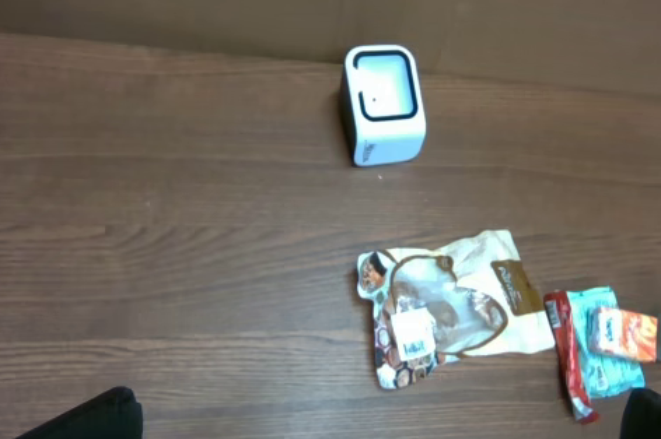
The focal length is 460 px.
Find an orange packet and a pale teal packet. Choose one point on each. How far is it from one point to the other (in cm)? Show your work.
Orange packet: at (623, 329), depth ≈ 51.9 cm
Pale teal packet: at (612, 375), depth ≈ 53.0 cm
Offset across the image ≈ 5.7 cm
Depth offset = 53.0 − 51.9 = 1.1 cm
Distance = √(offset across the image² + depth offset²) = √(5.7² + 1.1²) = 5.8 cm
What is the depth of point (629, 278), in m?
0.612
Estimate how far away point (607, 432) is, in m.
0.524
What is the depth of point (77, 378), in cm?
42.5
